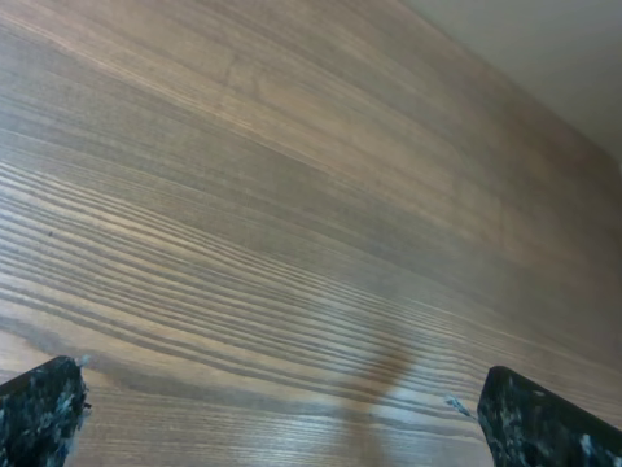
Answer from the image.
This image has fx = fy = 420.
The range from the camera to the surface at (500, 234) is 67.0 cm.
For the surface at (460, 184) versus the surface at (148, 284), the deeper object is the surface at (460, 184).
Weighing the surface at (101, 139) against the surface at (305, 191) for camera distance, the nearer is the surface at (101, 139).
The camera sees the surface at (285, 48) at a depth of 52.6 cm.
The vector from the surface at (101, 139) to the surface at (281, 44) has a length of 26.7 cm.
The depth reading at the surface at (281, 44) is 52.5 cm.
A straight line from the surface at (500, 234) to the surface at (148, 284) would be 53.9 cm long.
